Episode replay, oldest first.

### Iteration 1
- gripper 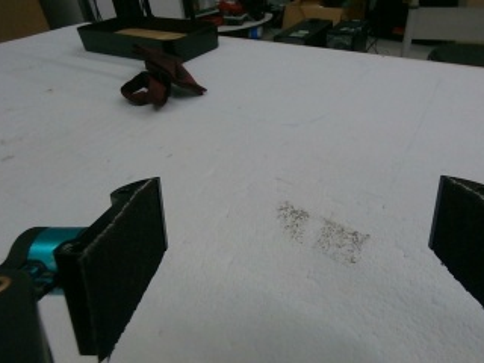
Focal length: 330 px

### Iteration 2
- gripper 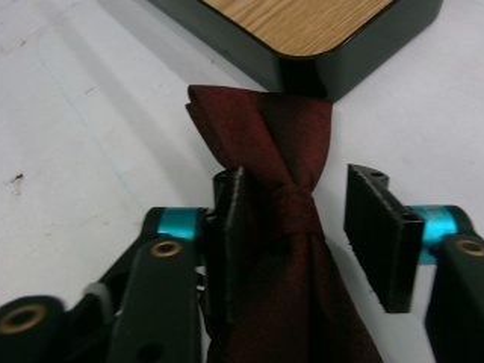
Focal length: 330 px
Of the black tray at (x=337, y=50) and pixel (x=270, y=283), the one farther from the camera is the black tray at (x=337, y=50).
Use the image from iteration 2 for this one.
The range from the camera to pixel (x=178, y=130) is 16 centimetres.
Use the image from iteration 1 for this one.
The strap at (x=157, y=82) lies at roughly 31 centimetres from the camera.
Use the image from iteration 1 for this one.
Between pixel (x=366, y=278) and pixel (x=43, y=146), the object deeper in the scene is pixel (x=43, y=146).
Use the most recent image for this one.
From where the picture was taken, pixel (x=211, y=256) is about 7 centimetres away.
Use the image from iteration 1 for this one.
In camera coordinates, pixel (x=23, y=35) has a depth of 176 centimetres.
